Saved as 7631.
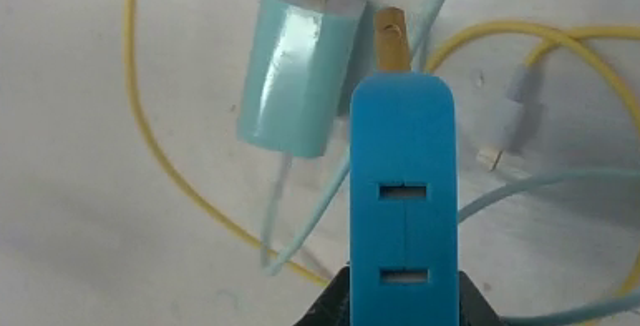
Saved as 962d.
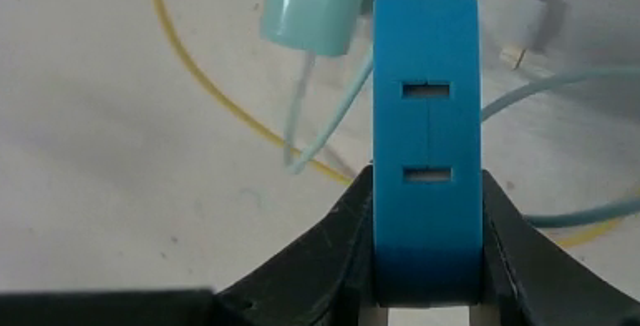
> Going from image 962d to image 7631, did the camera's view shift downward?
no
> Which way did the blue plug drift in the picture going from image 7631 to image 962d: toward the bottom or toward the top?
toward the top
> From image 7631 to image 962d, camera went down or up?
down
